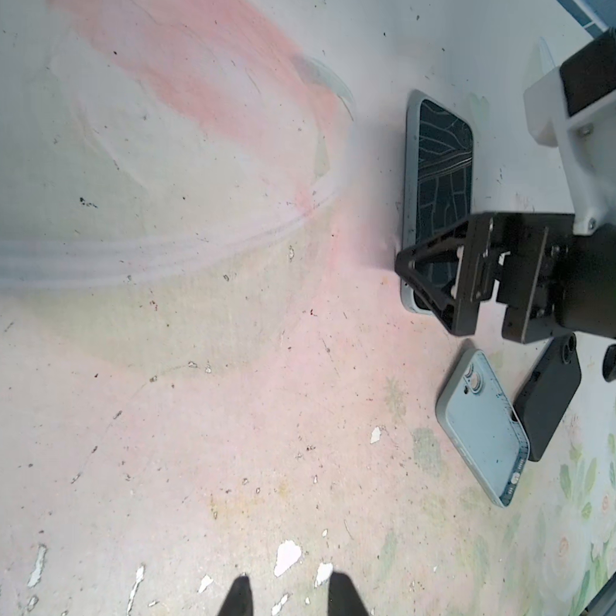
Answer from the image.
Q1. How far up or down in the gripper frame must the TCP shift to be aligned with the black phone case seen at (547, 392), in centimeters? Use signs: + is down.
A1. 13.1

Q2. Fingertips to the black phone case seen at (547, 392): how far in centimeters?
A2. 44.4

